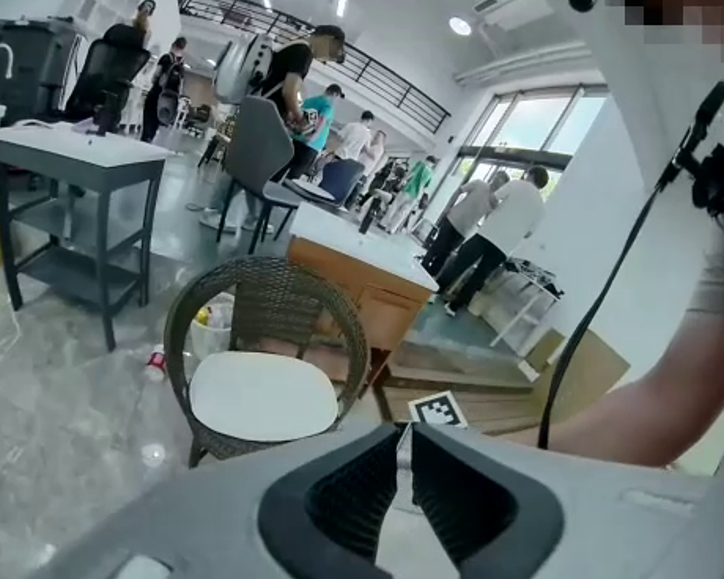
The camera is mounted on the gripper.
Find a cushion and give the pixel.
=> (262,394)
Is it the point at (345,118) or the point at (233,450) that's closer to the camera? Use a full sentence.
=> Of the point at (233,450) and the point at (345,118), the one nearer the lens is the point at (233,450).
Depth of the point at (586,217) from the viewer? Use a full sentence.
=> The point at (586,217) has a depth from the camera of 1.97 m.
